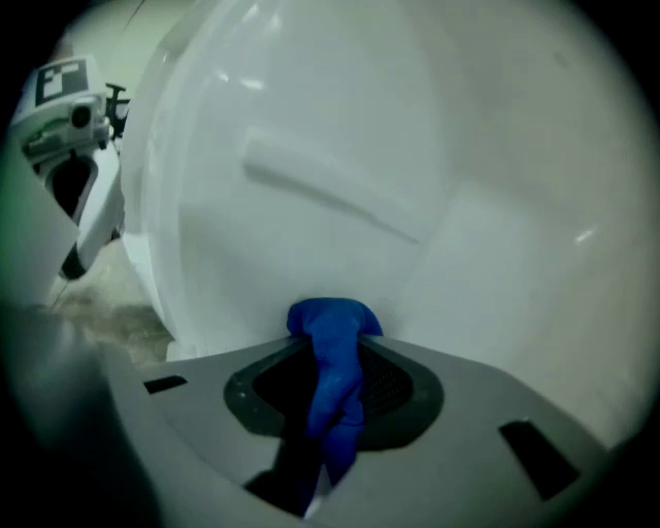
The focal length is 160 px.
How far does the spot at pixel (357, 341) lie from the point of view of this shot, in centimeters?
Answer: 9.7 centimeters
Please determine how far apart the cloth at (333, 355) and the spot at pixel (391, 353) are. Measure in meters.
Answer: 0.038 meters
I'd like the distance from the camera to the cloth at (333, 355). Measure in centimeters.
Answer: 9.2 centimeters
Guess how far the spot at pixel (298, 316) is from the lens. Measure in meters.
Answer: 0.113 meters
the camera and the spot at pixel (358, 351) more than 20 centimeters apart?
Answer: no
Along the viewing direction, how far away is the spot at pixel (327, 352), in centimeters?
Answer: 9.4 centimeters
